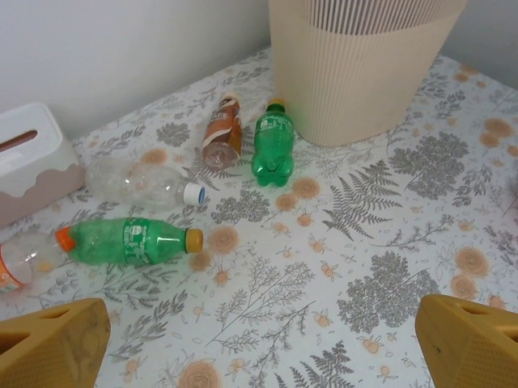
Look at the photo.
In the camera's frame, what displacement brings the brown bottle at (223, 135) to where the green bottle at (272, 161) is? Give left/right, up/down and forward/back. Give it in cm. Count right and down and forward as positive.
+7.0, +3.9, -1.5
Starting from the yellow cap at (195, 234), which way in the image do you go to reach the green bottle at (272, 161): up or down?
up
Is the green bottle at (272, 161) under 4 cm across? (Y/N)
N
